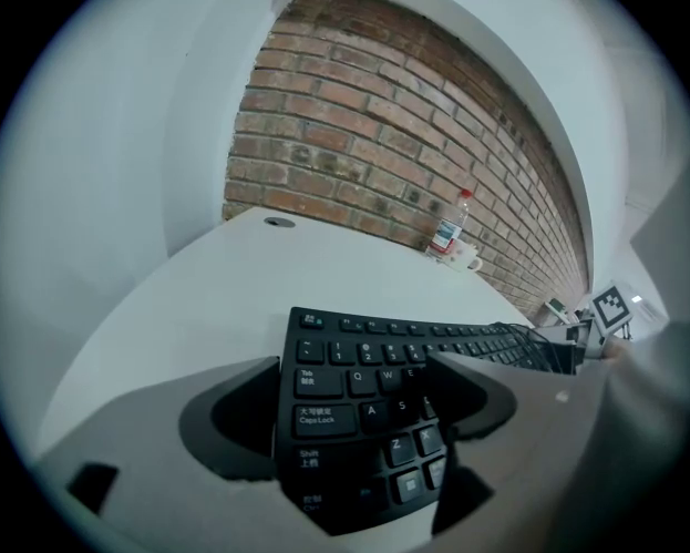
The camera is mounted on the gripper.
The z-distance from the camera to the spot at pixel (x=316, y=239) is 32.0cm.
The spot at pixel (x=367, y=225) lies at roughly 46.2cm from the camera.
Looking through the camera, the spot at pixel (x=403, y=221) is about 46.6cm away.
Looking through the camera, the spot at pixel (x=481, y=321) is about 25.0cm away.
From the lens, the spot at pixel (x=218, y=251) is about 19.4cm away.
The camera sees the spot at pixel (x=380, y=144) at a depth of 35.1cm.
